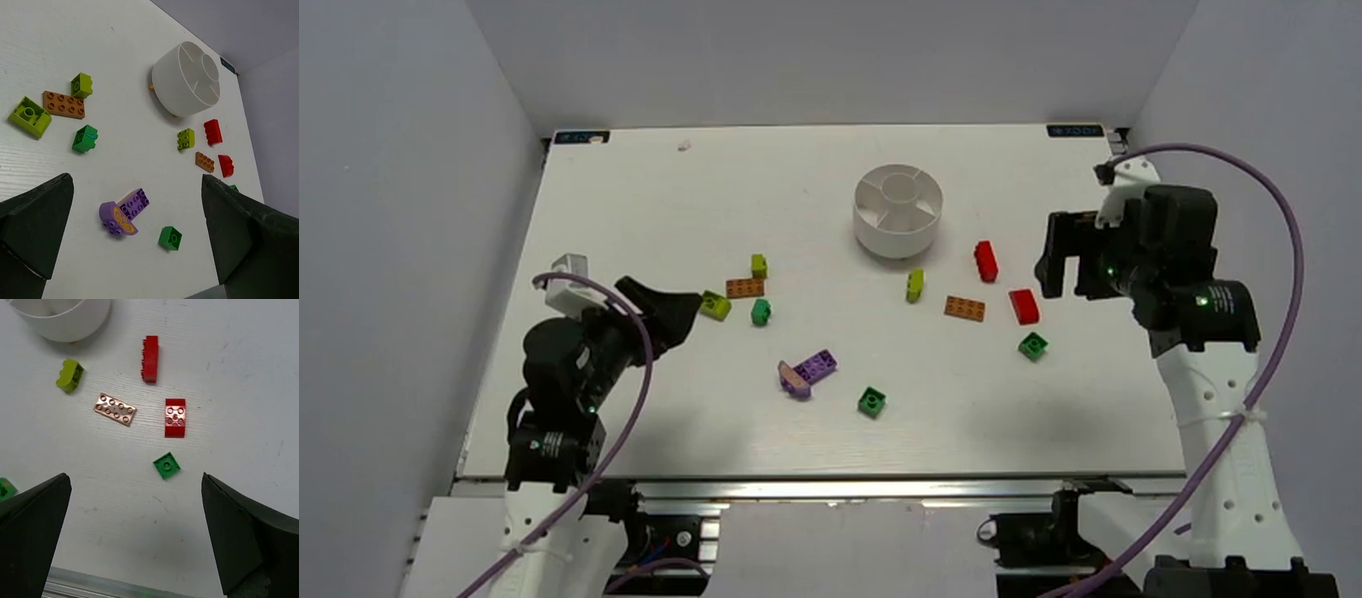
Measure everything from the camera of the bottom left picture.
what's the forward distance to the orange plate at x=114, y=409 from the fingertips along the tool axis
Options: 220 mm | 114 mm
=> 220 mm
fingers to the green brick at x=166, y=465 how far
Options: 1775 mm | 903 mm | 459 mm | 233 mm
=> 233 mm
How far is it from the fingertips to the yellow-green brick at x=70, y=375?
Options: 200 mm | 287 mm
=> 287 mm
